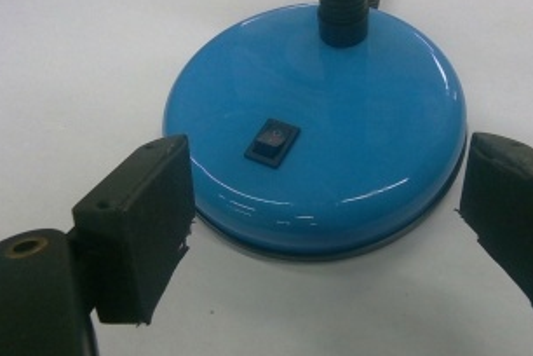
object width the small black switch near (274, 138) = 1.4 centimeters.
